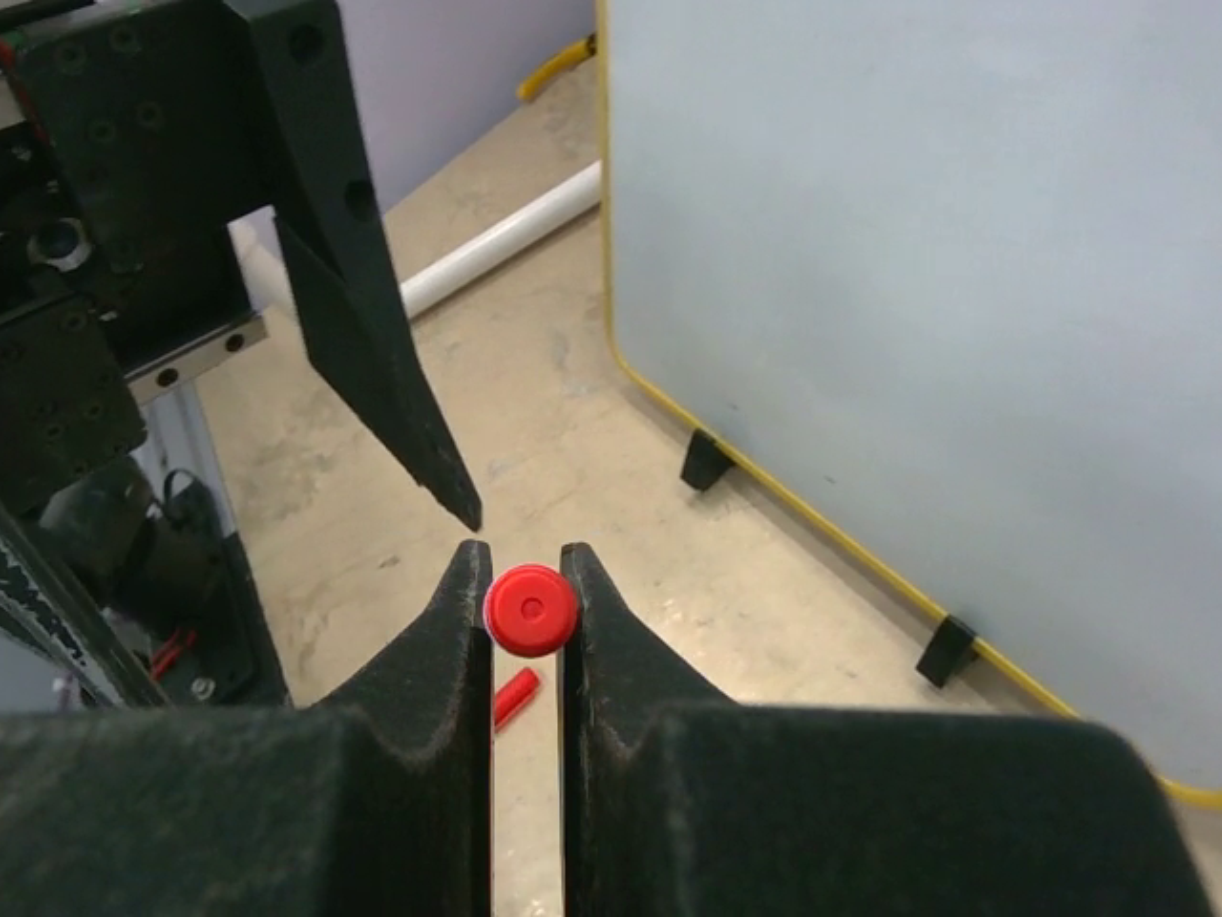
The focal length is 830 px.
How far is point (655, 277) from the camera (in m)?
0.421
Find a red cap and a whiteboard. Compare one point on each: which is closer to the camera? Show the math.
Red cap: pixel (531, 602), depth ~ 10.6 cm
Whiteboard: pixel (970, 205), depth ~ 25.5 cm
Compare the depths: 10.6 < 25.5
Closer to the camera: red cap
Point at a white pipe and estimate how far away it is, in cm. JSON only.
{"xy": [571, 199], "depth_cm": 59.6}
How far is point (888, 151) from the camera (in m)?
0.273
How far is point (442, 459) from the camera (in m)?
0.194
